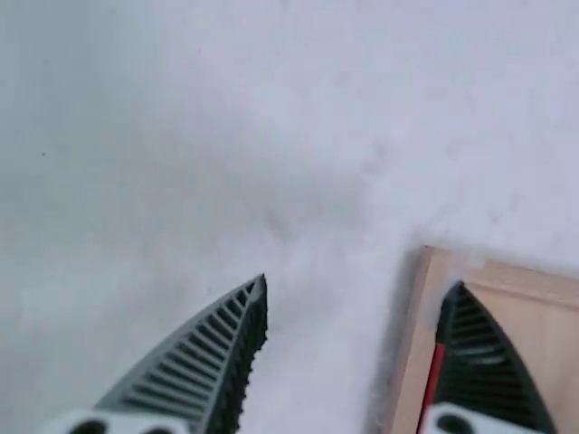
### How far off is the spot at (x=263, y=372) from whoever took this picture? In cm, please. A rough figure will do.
around 15 centimetres

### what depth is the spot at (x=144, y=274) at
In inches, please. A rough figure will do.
around 6 inches

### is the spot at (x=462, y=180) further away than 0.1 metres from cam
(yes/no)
yes

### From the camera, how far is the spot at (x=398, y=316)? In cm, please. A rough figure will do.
around 15 centimetres

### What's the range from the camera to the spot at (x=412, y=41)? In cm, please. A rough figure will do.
around 15 centimetres

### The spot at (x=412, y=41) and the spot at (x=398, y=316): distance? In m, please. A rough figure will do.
around 0.10 metres

